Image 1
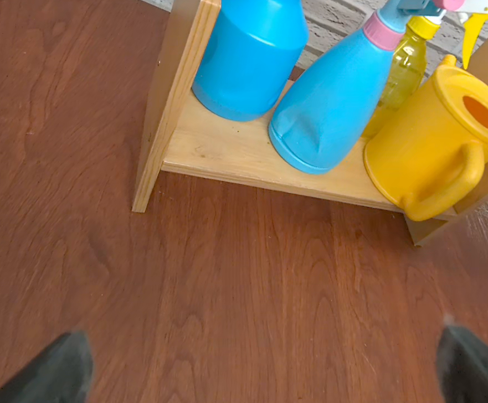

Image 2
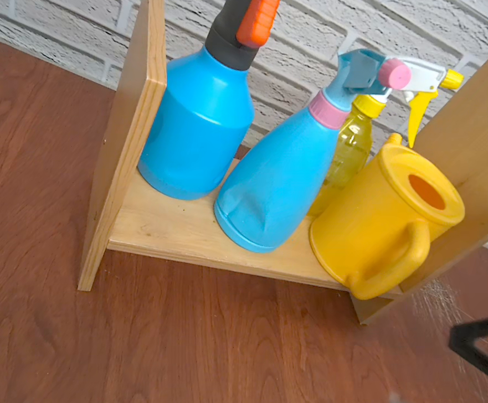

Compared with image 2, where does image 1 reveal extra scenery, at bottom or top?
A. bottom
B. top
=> A. bottom
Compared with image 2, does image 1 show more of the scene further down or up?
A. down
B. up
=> A. down
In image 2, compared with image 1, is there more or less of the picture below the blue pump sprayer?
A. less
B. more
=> A. less
